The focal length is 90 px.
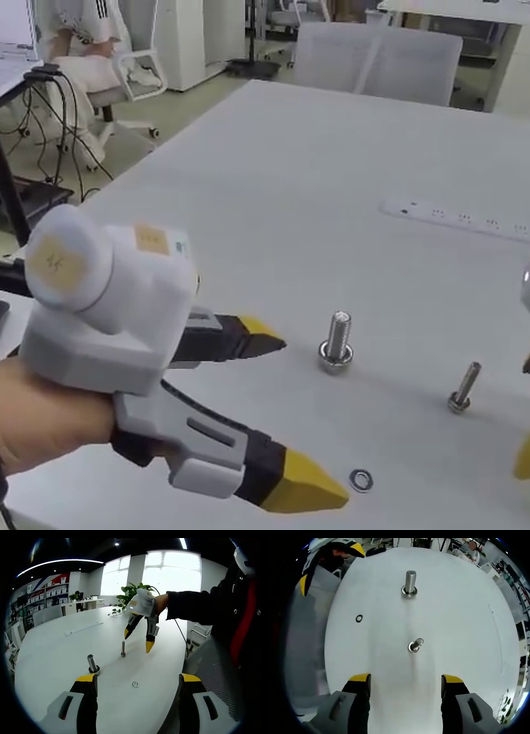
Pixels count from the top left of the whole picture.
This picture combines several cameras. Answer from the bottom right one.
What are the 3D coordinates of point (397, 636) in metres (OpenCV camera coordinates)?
(-0.009, -0.003, 0.162)

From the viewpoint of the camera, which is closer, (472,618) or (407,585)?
(407,585)

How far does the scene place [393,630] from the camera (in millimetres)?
165

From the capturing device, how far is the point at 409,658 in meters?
0.152

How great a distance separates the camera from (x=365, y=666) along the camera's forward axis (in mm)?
148

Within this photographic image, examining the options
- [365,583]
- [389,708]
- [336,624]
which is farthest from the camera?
[365,583]

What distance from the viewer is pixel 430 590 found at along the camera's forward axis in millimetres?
192

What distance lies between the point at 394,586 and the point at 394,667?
0.190 metres

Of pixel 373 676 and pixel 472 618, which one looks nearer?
pixel 373 676

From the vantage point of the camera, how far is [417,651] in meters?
0.155

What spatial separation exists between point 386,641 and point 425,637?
0.245ft

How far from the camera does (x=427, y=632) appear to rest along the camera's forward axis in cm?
16.5

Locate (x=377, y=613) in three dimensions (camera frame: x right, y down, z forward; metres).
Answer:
(-0.053, -0.051, 0.173)

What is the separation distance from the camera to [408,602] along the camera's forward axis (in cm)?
18.1

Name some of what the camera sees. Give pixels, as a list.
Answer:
- small bolt (415, 645)

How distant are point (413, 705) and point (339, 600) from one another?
32.1cm

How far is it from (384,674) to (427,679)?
0.080m

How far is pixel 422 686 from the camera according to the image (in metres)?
0.140
